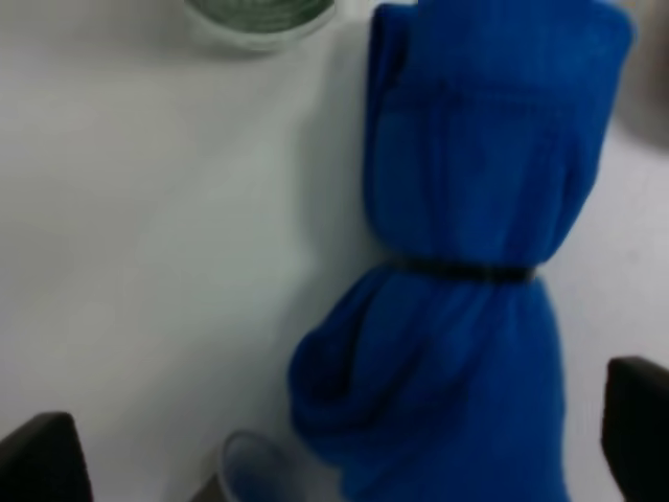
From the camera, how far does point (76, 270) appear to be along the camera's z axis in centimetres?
19.6

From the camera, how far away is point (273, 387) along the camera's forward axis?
0.653 feet

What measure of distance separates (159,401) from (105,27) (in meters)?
0.12

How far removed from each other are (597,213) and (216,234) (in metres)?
0.12

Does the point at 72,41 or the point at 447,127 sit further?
the point at 72,41

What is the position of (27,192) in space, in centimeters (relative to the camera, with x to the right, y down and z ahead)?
(-9.3, -1.7, 19.5)

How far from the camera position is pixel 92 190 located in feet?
0.64

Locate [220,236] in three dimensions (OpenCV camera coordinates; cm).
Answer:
(-3.5, -0.3, 19.8)

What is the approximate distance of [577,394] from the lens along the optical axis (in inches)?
8.00

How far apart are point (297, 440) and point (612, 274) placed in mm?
112

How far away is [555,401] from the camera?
0.512 ft

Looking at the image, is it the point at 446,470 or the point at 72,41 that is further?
the point at 72,41

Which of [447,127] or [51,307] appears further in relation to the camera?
[51,307]

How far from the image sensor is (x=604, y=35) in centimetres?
15.3

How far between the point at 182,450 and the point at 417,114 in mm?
124

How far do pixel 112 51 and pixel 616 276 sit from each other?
171 millimetres

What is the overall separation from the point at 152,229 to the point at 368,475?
9.8 cm

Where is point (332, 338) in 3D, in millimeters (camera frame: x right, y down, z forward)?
(0, 24, 167)

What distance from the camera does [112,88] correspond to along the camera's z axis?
0.644 ft

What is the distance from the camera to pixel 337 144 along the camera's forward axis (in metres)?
0.20

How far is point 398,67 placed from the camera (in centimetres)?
16.2
